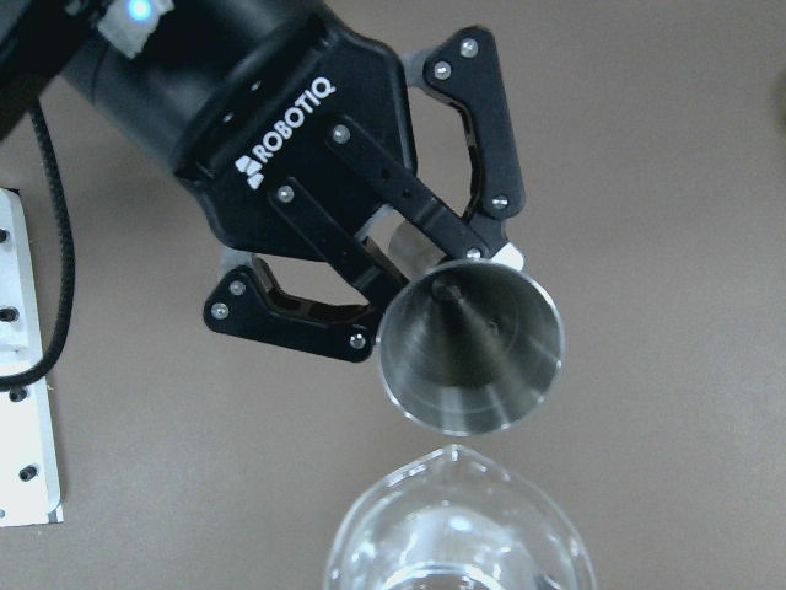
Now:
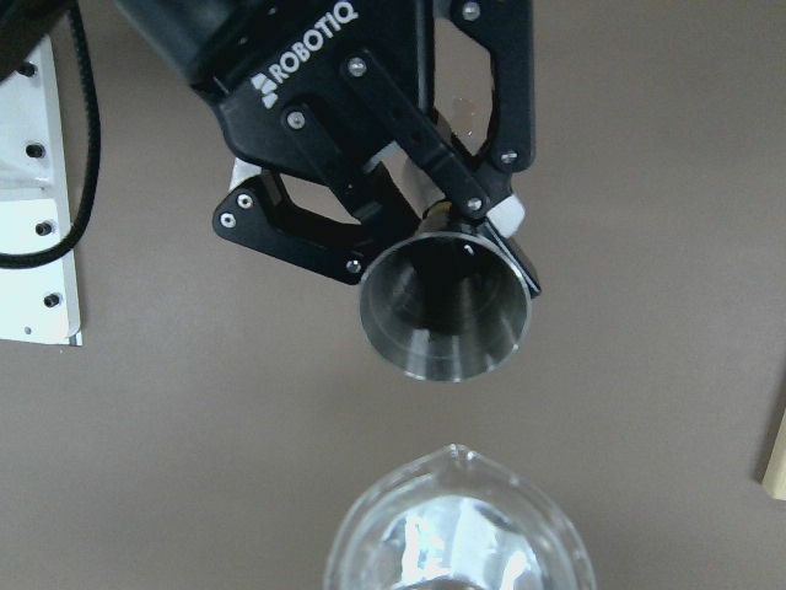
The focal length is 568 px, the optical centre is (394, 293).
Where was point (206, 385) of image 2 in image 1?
[207, 542]
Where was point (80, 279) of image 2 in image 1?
[59, 446]
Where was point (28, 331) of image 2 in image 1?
[3, 514]
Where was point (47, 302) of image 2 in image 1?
[23, 476]
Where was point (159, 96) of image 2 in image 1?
[134, 241]
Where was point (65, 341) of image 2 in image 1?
[44, 519]
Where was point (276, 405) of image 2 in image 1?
[288, 550]
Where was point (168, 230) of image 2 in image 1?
[153, 374]
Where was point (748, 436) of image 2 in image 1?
out of view
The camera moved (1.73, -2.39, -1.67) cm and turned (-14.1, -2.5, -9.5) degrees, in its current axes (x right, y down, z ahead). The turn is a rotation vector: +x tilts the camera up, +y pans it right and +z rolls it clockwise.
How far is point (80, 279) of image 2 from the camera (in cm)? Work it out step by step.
Same point in image 1: (59, 446)
Lens distortion: small
With the camera's turn undone = (59, 446) rotated by (14.1, 2.5, 9.5) degrees = (90, 249)
Disparity in y = 249 - 279 = -30 px
Pixels from centre = 249 - 293 = -44 px
Depth = (focal length * move down - pixels from centre * move ahead) / disparity = (568 * (-2.39) - (-44) * (-1.67)) / (-30) = (-1357.52 - 73.48) / (-30) = -1431 / (-30) = 47.7 cm
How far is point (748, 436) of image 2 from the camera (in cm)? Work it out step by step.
Same point in image 1: out of view, so can't triangulate
Depth: about 41.8 cm
